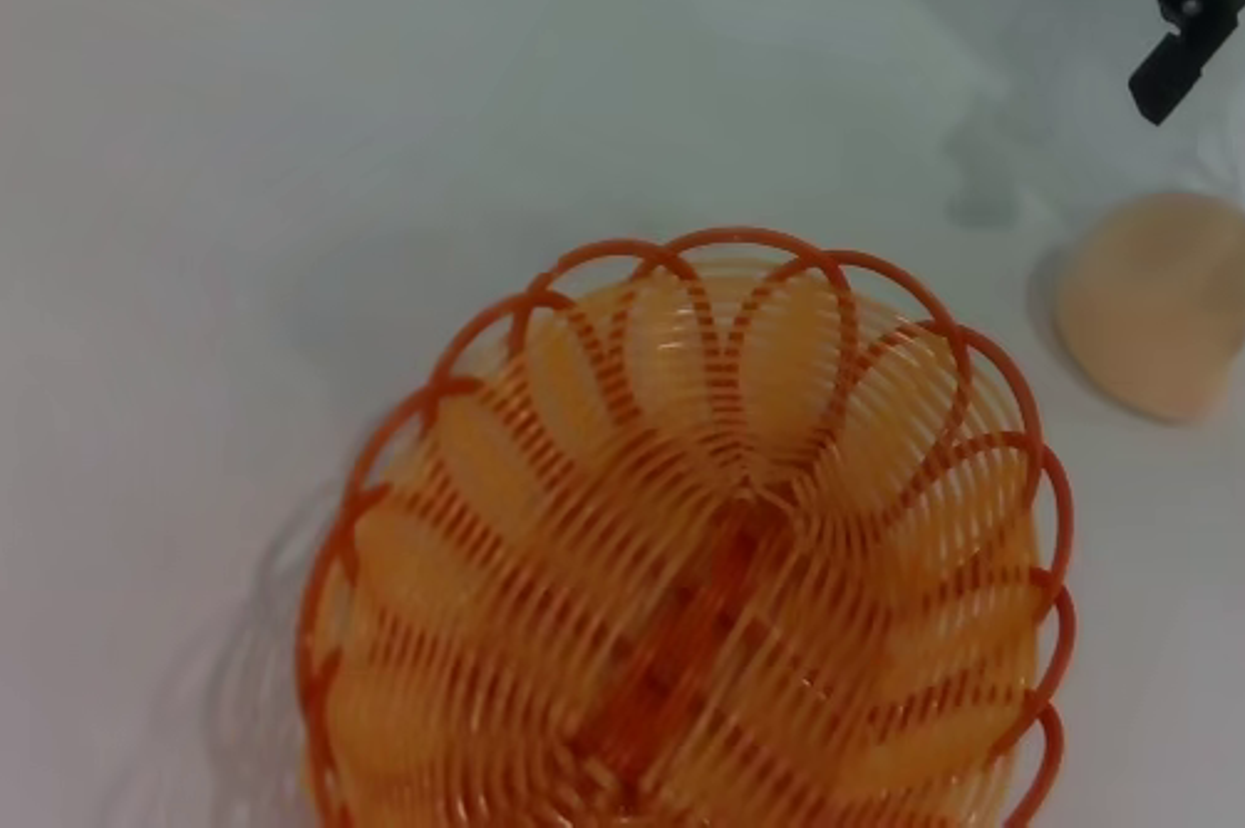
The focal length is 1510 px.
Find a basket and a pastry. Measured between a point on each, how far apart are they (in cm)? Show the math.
Basket: pixel (916, 457), depth ~ 34.5 cm
Pastry: pixel (1161, 301), depth ~ 39.8 cm
Difference in the image plane ~ 7.9 cm
Depth difference = 39.8 - 34.5 = 5.3 cm
Straight-line distance = sqrt(difference in the image plane**2 + depth difference**2) = sqrt(7.9**2 + 5.3**2) = 9.5 cm
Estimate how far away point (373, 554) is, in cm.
28.4
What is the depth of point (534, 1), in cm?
44.6
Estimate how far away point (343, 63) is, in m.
0.41
